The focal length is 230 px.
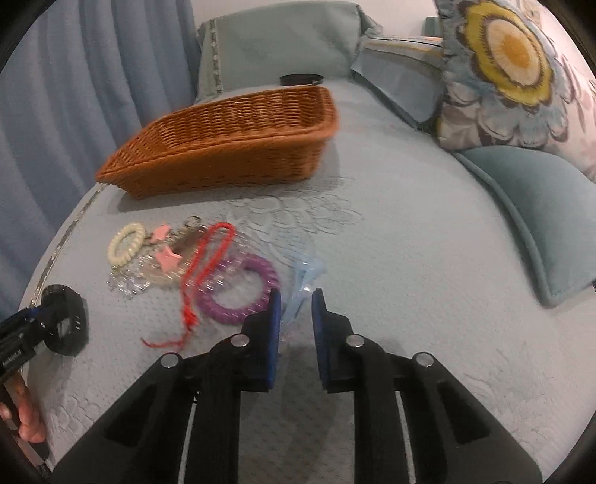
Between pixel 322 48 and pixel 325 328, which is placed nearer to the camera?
pixel 325 328

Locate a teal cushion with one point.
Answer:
(529, 208)

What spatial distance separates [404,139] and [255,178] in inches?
9.72

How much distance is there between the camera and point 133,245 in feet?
0.573

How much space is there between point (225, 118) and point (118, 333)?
0.313 m

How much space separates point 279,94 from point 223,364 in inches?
13.06

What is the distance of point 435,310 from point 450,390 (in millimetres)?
85

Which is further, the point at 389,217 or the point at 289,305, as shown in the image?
the point at 389,217

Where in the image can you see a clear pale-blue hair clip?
(303, 276)

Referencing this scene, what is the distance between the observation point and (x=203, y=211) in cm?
19.5

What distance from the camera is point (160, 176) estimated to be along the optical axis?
0.205 m

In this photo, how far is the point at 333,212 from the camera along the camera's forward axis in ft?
0.605

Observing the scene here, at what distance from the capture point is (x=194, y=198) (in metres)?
0.212

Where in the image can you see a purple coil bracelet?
(238, 288)

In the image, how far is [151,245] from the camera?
0.173 metres

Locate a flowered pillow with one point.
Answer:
[509,70]

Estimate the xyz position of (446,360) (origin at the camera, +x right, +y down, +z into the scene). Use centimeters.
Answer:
(8.9, 7.1, 10.1)

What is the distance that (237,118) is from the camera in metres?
0.300

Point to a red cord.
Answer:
[208, 257]

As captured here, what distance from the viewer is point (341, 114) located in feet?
1.232

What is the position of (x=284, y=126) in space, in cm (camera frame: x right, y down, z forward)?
(-1.8, -16.6, 30.2)

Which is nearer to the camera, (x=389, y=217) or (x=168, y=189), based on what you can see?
(x=389, y=217)
